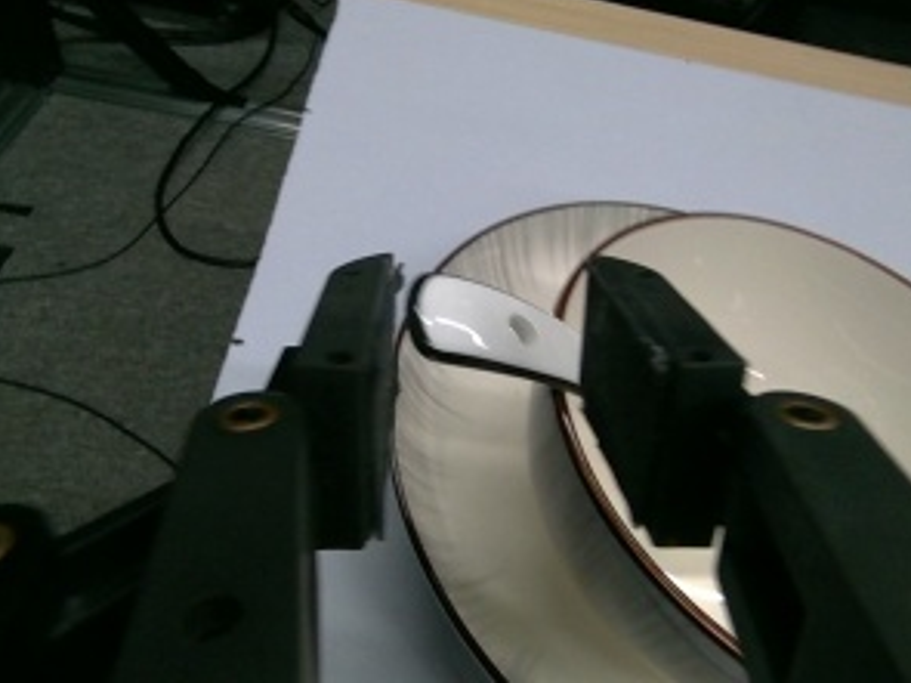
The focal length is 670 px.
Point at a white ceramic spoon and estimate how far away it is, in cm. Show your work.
Pixel: (495, 338)
Edges: (489, 369), (506, 293)
Span in the image = sqrt((506 - 489)**2 + (369 - 293)**2) = 78 px
Physical span ~ 1.4 cm
Depth = focal length * physical span / span in the image = 670 * 1.4 / 78 = 12.0 cm
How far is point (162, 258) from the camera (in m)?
1.065
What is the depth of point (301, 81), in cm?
142.6
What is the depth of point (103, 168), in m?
1.161
